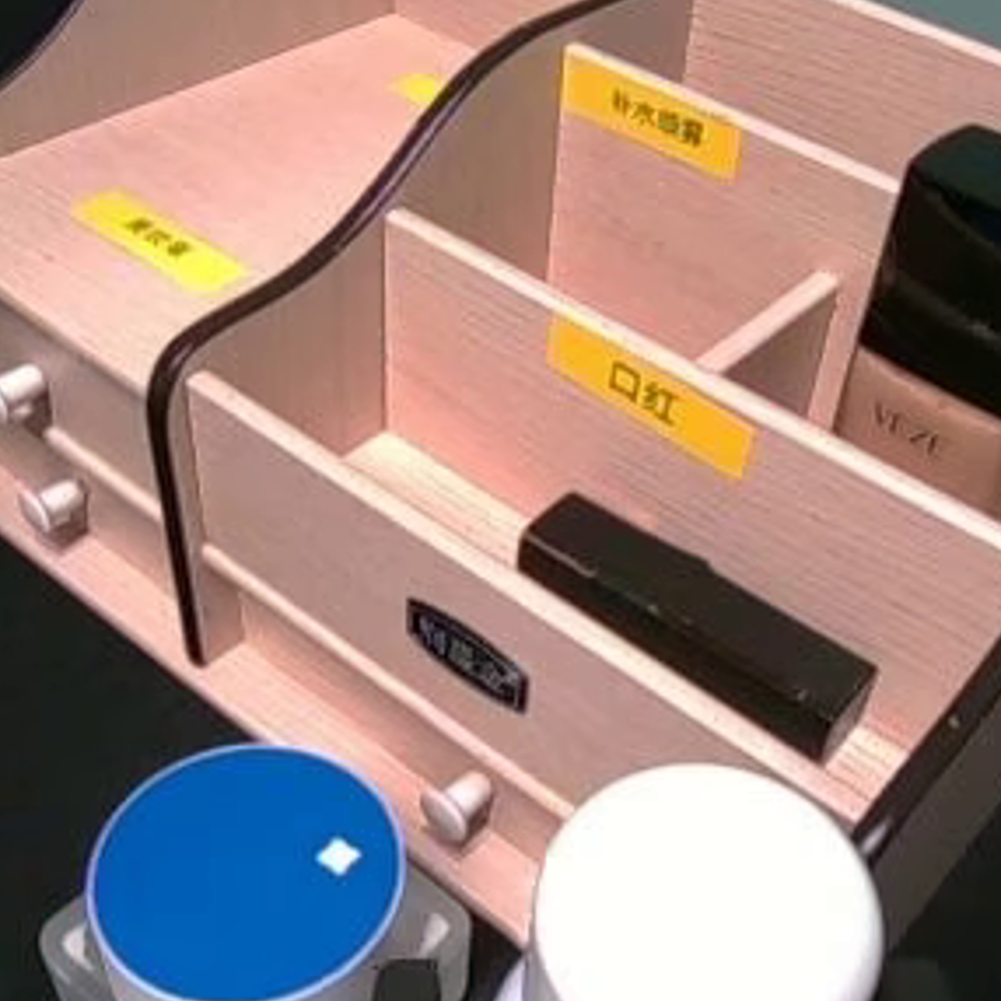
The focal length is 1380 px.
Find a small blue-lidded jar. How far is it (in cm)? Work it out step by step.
Location: (246, 873)
Edges: (89, 904), (397, 904)
Apparent size = 397 − 89 = 308 px
True size ≈ 5.1 cm
Distance = focal length × true size / apparent size = 1380 × 5.1 / 308 = 22.9 cm
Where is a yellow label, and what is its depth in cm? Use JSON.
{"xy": [645, 393], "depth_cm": 27.5}
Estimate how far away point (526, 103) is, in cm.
31.9
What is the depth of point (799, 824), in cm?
14.0
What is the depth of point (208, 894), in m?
0.233
